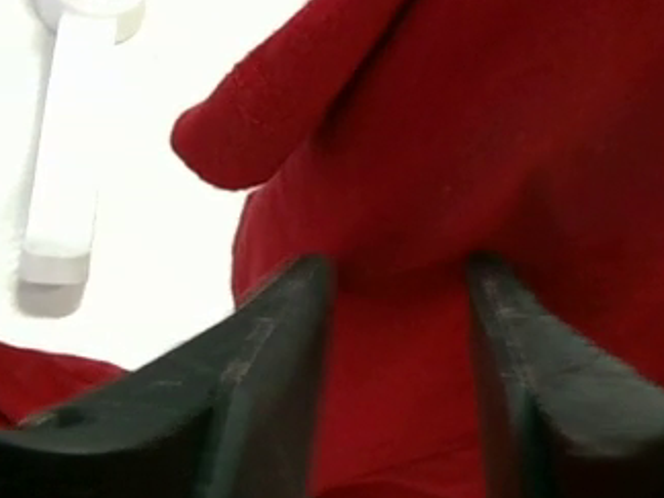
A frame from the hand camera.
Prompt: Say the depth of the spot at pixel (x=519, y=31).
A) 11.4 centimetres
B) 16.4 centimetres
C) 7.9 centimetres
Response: A)

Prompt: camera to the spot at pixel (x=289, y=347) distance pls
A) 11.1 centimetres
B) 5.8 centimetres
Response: A)

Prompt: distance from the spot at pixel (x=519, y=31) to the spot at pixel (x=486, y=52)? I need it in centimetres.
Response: 0.6 centimetres

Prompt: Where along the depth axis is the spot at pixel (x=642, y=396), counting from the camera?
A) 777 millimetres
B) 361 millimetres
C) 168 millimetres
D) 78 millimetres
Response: D)

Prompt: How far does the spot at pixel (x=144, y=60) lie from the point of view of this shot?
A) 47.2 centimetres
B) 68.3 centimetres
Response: A)

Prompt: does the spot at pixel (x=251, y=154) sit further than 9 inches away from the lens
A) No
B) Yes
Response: A)

